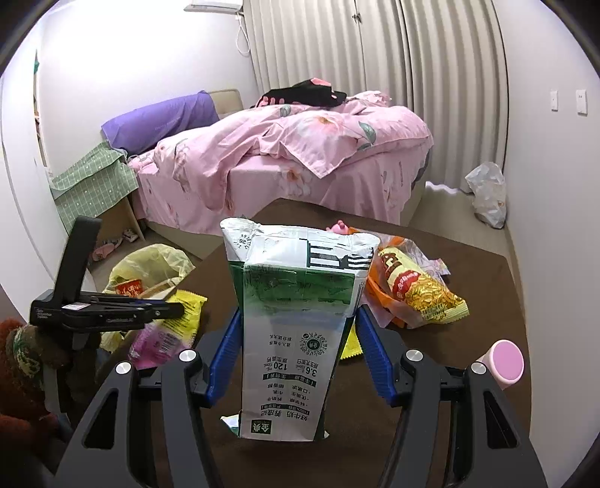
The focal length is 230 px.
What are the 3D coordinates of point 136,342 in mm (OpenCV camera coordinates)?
(-186, 102, 200)

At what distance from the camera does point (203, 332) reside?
0.256 meters

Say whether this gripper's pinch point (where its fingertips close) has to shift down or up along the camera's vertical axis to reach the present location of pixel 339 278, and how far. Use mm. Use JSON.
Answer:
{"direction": "up", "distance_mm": 25}

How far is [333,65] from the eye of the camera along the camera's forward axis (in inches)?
68.47

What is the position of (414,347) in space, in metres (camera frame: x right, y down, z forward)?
(0.132, 0.109, 0.230)

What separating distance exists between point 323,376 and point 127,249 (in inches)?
79.42

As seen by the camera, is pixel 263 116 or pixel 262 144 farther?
pixel 263 116

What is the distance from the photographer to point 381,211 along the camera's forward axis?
0.541 m

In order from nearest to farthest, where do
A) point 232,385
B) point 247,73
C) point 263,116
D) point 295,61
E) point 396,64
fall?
point 232,385 → point 263,116 → point 396,64 → point 295,61 → point 247,73

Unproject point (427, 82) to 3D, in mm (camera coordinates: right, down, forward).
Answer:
(1079, -1443, 1343)

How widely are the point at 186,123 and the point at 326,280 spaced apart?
7.564ft

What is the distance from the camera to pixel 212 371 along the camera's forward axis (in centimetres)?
7.0

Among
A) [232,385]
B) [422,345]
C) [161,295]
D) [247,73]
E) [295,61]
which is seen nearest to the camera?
[232,385]

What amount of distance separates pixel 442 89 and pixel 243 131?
1813 mm

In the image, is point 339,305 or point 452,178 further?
point 452,178

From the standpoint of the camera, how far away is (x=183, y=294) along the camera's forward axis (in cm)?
26.8

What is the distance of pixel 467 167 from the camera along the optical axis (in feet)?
5.107

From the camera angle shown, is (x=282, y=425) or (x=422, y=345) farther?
(x=422, y=345)

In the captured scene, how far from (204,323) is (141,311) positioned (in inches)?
4.02

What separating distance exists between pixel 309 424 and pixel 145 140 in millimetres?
2147

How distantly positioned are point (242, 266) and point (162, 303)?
0.184 meters

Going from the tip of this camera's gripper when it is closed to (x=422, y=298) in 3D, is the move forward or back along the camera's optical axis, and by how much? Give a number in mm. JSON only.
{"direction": "forward", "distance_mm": 63}

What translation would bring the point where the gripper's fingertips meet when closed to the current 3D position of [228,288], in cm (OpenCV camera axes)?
(-10.3, 1.4, 18.6)

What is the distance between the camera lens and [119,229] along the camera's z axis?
62.76 inches

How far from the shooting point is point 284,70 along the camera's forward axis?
6.586 ft

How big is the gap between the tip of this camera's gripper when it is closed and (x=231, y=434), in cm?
15.4

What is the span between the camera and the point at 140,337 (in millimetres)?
205
